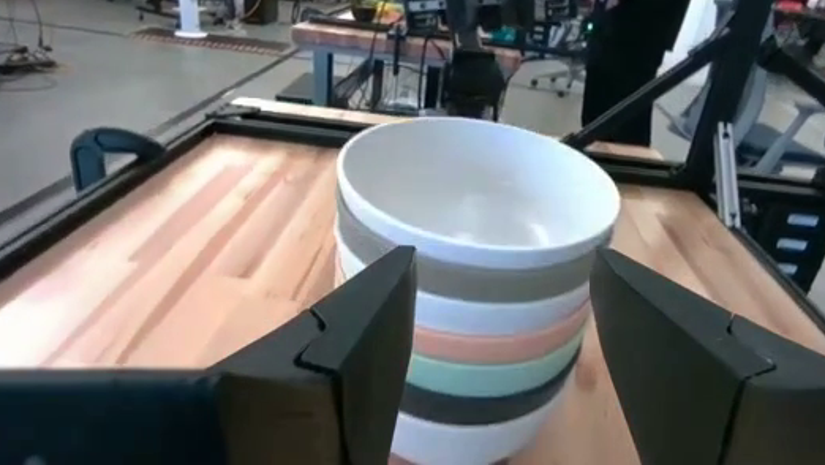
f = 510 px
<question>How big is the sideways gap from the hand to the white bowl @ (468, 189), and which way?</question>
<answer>10 mm to the left, more or less.</answer>
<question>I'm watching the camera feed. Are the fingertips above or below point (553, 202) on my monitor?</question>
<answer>In the camera image, the fingertips are below point (553, 202).</answer>
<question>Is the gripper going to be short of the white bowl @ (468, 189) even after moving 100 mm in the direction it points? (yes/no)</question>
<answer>yes</answer>
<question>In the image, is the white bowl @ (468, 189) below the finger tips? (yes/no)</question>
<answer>No.</answer>
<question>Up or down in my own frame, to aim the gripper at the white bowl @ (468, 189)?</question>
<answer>It's down in the gripper's frame.</answer>
